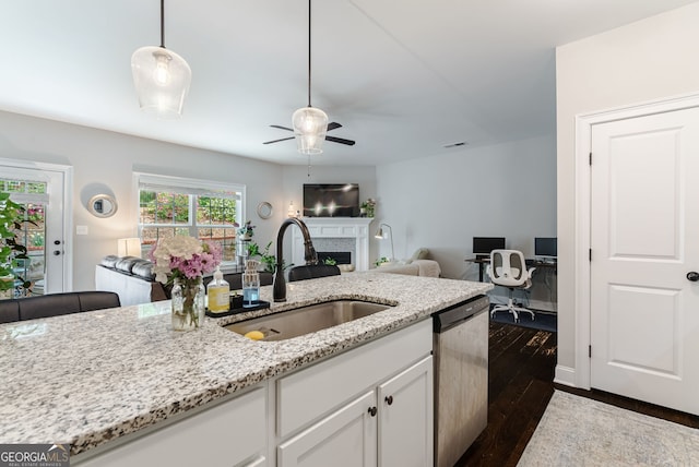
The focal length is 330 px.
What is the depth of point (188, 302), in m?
1.085
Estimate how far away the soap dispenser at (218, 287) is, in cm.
125.8
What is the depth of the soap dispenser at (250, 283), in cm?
142.7
